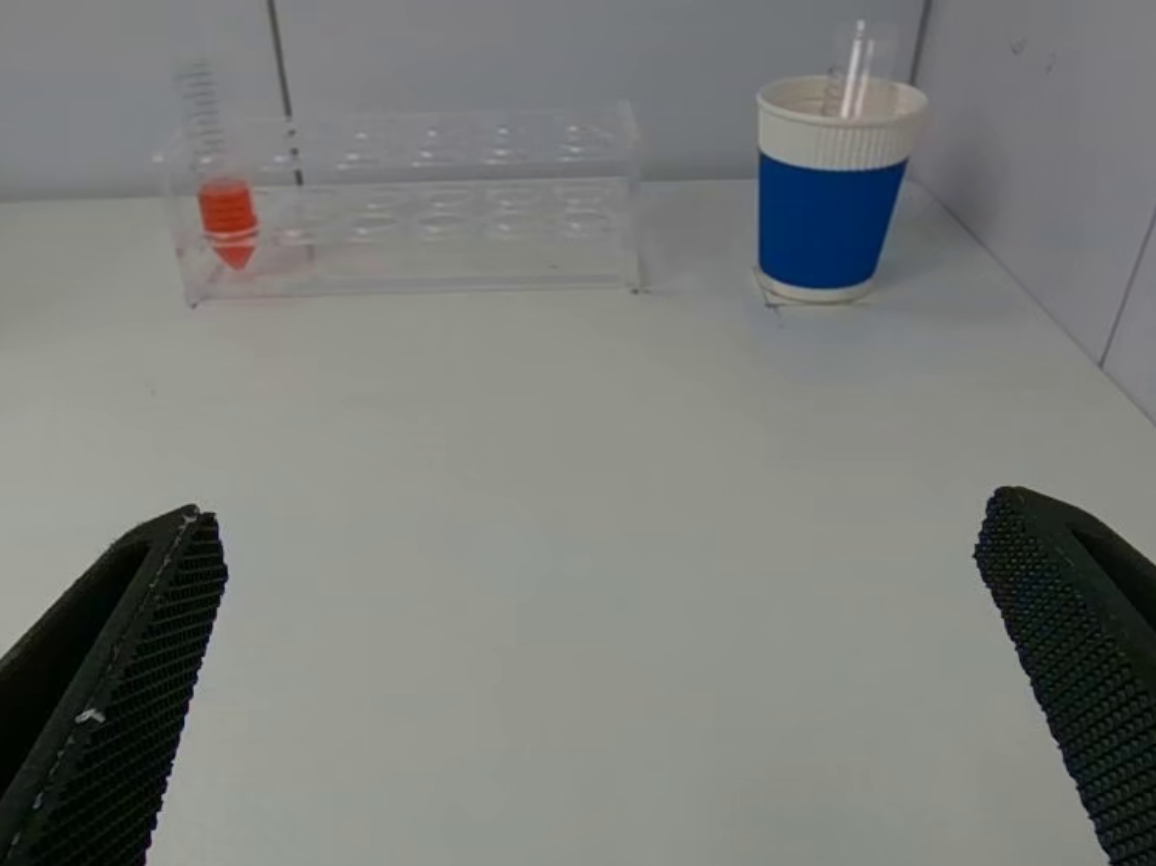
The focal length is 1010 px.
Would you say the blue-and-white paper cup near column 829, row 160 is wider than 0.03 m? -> Yes
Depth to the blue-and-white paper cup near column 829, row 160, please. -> Approximately 451 mm.
